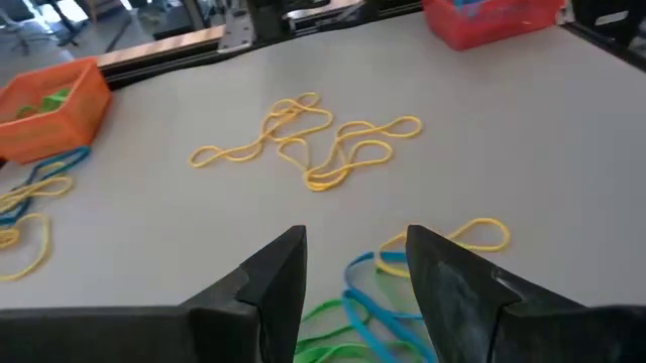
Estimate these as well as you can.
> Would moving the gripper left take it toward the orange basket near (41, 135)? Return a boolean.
True
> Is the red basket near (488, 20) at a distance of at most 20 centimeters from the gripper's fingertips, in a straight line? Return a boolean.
False
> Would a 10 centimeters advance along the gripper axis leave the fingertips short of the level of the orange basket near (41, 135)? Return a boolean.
True
